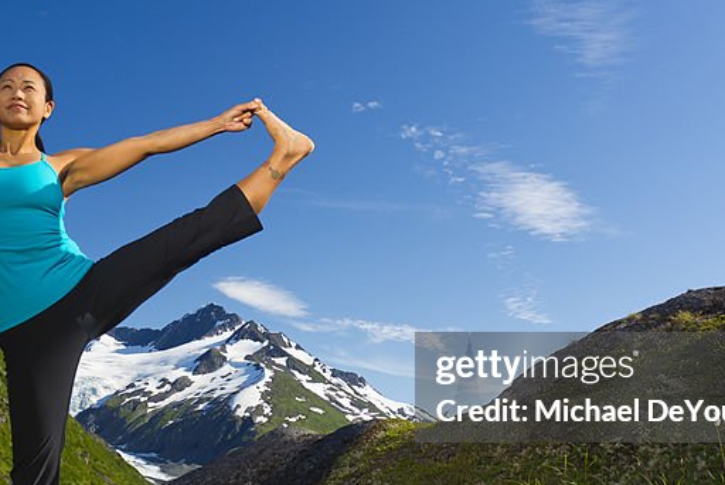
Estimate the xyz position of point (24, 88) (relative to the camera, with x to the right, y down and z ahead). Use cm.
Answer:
(-304, -138, 667)

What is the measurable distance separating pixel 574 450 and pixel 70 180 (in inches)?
518

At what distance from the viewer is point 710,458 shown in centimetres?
1500

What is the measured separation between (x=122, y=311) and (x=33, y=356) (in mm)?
825

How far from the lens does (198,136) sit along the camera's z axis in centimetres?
694

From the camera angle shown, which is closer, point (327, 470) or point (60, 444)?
point (60, 444)

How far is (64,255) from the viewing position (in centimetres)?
611

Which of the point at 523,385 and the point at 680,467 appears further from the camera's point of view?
the point at 523,385

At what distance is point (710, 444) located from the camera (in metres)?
15.4

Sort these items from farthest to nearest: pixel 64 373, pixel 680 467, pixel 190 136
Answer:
pixel 680 467, pixel 190 136, pixel 64 373

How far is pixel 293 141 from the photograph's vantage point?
264 inches

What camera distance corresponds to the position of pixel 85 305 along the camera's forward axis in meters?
5.87

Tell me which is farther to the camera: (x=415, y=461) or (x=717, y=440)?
(x=415, y=461)

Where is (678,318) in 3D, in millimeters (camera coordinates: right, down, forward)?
(8260, 1987, 21875)

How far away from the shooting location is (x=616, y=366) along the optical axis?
775 inches

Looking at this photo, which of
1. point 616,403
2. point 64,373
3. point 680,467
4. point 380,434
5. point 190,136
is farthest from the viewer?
point 380,434

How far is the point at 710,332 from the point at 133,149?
55.9ft

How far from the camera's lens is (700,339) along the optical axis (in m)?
19.8

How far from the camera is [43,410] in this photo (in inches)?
219

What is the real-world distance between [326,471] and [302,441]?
283 centimetres

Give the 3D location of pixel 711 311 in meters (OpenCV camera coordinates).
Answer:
(9.27, 1.83, 22.34)

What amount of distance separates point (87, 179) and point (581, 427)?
1385cm

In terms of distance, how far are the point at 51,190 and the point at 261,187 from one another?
69.2 inches
